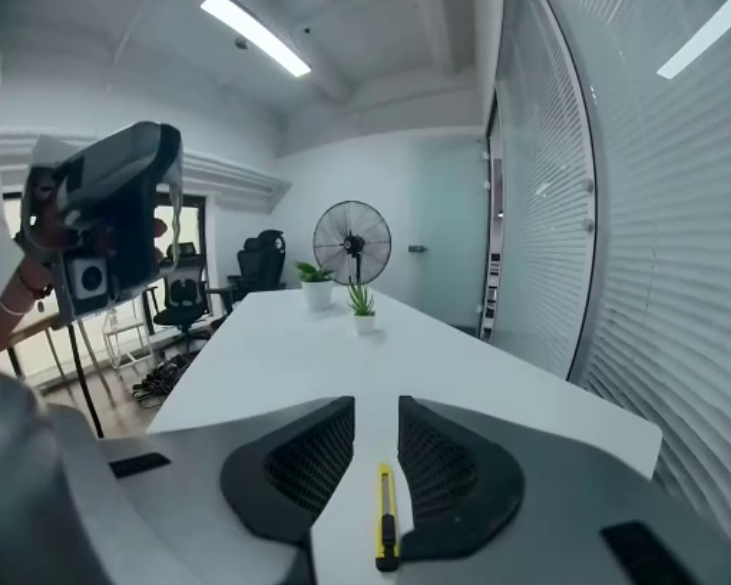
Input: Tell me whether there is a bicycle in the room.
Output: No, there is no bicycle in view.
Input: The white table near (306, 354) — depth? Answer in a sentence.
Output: Its depth is about 0.44 metres.
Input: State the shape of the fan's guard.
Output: The fan's guard is round.
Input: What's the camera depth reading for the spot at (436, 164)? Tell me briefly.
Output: Approximately 2.15 metres.
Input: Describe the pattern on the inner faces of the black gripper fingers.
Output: A grid of small holes
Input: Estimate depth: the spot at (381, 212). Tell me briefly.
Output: 2.51 metres.
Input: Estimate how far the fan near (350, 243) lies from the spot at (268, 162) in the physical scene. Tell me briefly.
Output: Around 2.19 metres.
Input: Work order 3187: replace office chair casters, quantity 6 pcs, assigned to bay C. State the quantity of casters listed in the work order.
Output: The work order lists 6 pcs.
